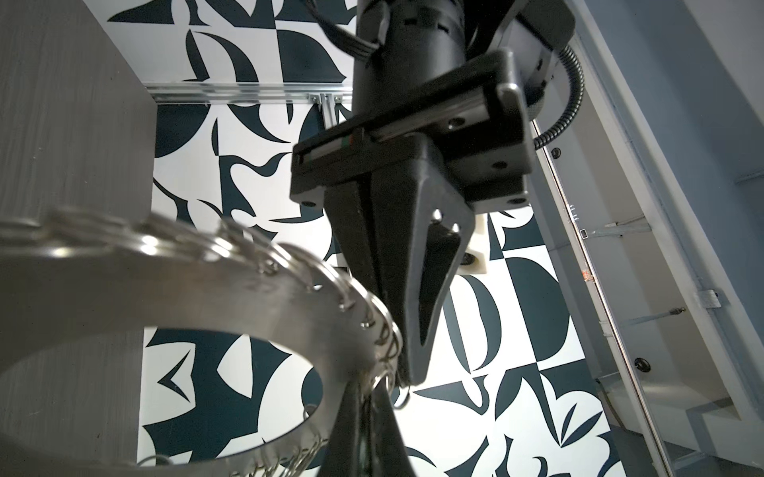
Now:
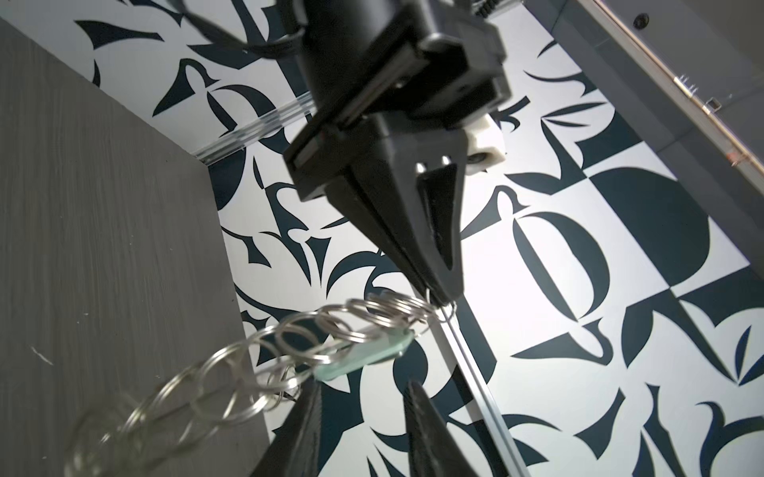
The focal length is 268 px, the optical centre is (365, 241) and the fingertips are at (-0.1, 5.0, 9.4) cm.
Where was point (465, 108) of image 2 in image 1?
[487, 190]
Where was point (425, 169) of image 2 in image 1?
[440, 220]
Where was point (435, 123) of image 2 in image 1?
[459, 187]
